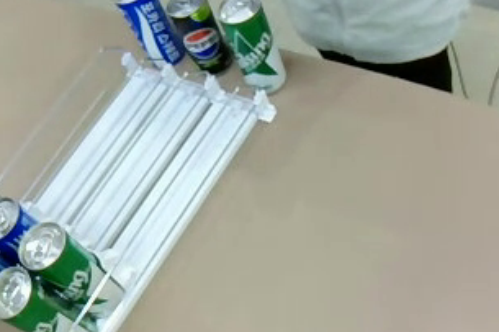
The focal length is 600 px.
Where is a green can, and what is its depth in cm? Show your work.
Position in the image: (48, 251)
Endpoints: (54, 288), (86, 251)
Size in the image = sqrt((86 - 54)^2 + (288 - 251)^2) = 49 px
Real size ≈ 4.8 cm
Distance = focal length * real size / size in the image = 600 * 4.8 / 49 = 58.8 cm
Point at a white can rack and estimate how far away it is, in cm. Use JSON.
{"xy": [139, 138], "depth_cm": 76.5}
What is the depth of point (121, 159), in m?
0.756
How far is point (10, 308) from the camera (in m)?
0.524
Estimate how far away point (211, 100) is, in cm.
75.2
